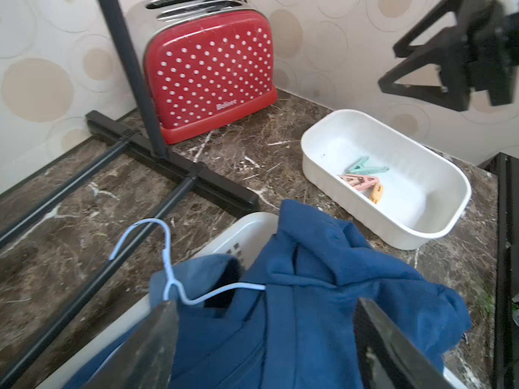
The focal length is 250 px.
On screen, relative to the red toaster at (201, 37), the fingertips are lower.
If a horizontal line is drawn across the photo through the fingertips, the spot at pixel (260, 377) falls below it.
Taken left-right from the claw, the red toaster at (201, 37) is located 10.1 cm to the left.
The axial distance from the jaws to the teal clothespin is 35.0 cm.
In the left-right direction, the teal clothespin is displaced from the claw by 16.7 cm to the right.
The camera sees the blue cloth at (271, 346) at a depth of 18.4 cm.
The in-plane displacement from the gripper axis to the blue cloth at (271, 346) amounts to 0.5 cm to the right and 10.1 cm down.
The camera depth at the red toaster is 40.3 cm.
